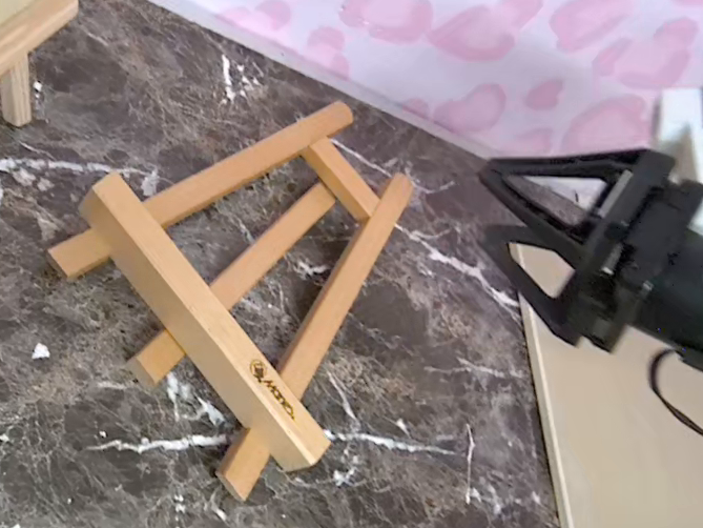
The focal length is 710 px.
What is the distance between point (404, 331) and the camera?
565 millimetres

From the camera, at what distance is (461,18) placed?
64.1 cm

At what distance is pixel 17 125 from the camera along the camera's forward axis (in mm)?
407

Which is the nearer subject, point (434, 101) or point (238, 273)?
point (238, 273)

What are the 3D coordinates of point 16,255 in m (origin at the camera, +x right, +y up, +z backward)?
(-0.191, 0.006, -0.376)

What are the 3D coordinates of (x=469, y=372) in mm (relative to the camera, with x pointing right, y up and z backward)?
(79, -78, -591)

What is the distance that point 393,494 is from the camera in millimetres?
495

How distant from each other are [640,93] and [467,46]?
162 mm

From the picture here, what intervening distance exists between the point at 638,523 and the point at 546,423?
0.314ft

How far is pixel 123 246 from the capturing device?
1.261 feet

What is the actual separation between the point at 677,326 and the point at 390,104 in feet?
0.999

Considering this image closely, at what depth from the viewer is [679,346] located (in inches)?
18.10

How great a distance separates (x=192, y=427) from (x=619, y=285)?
0.238 meters

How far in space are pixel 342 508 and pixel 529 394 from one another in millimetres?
219

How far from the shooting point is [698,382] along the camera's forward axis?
0.763 m

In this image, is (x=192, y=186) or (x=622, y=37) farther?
(x=622, y=37)

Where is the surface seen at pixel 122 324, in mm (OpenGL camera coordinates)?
(-136, -34, -406)

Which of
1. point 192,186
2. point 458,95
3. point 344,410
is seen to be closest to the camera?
point 192,186

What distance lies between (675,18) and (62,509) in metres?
0.584

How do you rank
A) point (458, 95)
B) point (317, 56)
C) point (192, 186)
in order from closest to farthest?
point (192, 186)
point (317, 56)
point (458, 95)

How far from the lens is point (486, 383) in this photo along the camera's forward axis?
1.968 feet

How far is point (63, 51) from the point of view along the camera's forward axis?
0.458m

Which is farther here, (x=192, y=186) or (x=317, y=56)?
(x=317, y=56)
